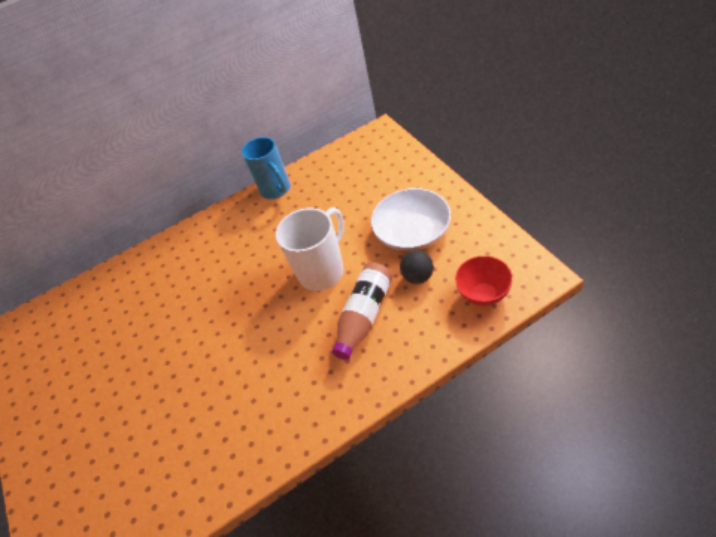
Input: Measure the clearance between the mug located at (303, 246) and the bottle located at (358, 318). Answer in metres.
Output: 0.042
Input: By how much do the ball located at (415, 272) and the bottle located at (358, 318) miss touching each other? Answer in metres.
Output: 0.014
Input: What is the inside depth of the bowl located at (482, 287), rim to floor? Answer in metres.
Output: 0.043
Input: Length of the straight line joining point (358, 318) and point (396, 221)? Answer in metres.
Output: 0.248
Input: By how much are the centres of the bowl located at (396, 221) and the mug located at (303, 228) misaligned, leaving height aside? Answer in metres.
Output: 0.184
